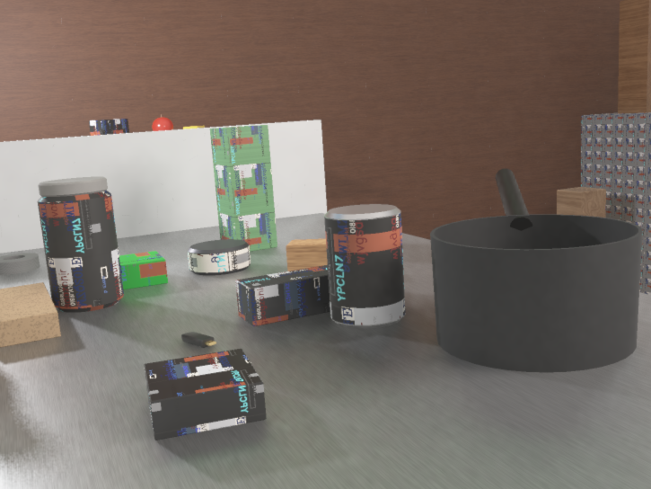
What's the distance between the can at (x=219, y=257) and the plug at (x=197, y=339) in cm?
Estimated: 29.8 centimeters.
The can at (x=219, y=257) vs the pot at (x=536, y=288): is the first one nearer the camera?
No
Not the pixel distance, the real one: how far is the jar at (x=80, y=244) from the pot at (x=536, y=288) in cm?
About 50.0 centimeters.
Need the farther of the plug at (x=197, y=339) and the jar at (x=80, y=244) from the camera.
the jar
